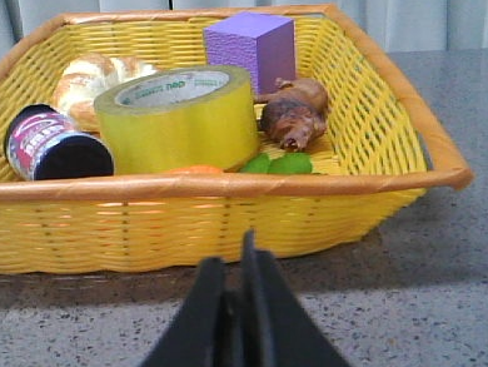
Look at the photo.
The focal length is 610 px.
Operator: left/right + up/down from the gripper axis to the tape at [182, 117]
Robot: left by 3.3 centimeters / down by 5.4 centimeters
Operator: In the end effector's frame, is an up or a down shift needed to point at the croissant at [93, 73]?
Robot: down
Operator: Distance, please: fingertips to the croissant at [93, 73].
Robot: approx 40.7 centimeters
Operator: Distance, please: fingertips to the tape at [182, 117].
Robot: approx 27.0 centimeters
